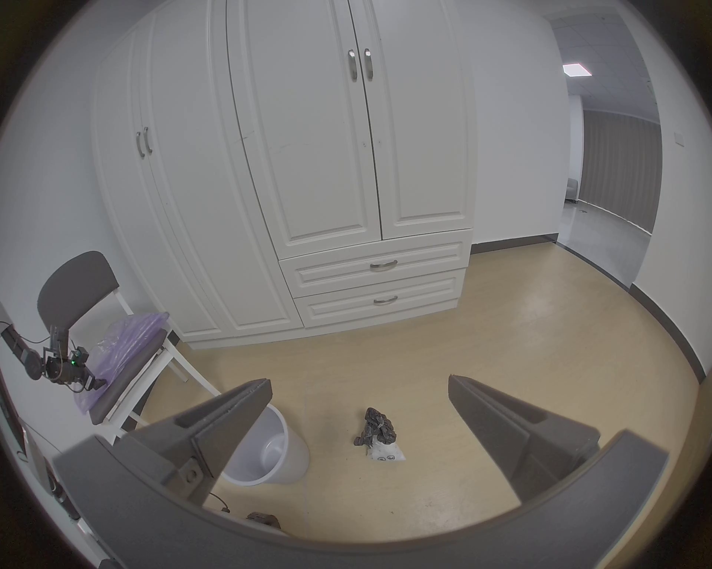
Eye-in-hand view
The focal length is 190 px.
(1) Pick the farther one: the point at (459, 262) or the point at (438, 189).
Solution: The point at (459, 262).
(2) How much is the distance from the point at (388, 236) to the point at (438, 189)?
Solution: 0.251m.
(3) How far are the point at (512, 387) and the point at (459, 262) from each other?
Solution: 0.565m.
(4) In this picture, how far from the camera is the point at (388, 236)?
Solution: 0.702m.
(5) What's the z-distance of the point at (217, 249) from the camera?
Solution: 0.639m.
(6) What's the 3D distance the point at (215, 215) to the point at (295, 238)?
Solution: 0.311m.
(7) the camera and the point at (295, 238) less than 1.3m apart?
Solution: Yes.
